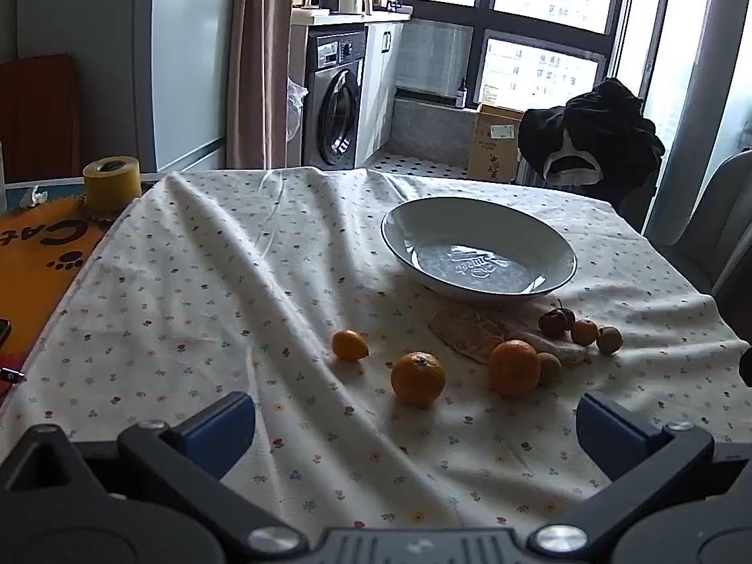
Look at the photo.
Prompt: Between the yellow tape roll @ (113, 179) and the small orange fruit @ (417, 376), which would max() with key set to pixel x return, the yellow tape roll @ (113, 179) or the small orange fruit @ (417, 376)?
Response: the small orange fruit

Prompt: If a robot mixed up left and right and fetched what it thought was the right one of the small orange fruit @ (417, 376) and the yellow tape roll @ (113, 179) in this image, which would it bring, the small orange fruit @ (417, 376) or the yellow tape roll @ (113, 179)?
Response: the yellow tape roll

